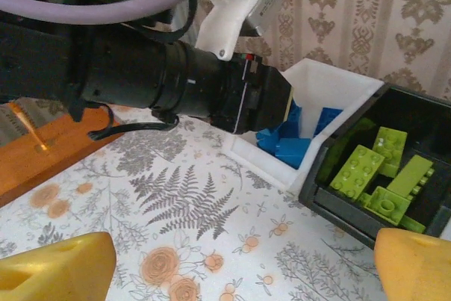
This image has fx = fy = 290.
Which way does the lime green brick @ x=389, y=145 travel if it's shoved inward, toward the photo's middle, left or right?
left
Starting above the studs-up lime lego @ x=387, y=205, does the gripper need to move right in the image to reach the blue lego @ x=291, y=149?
no
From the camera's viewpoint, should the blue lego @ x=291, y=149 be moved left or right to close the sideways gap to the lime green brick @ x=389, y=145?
right
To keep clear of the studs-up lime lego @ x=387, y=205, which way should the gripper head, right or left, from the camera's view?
left
